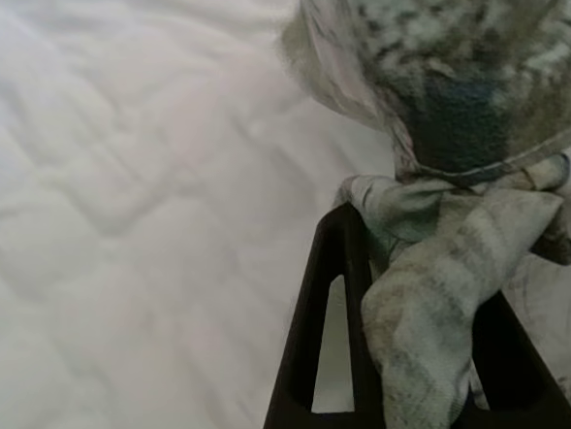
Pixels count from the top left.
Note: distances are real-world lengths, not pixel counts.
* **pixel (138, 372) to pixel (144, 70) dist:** 8 in
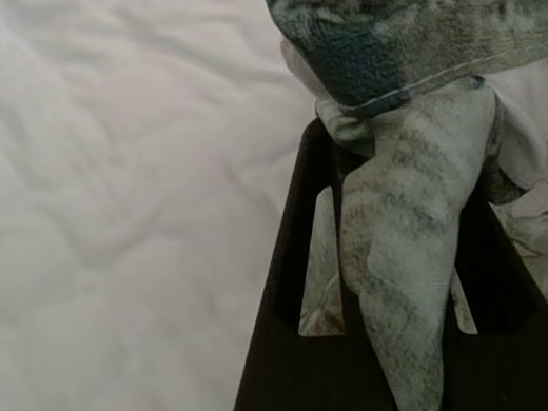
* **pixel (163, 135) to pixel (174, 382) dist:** 7 in
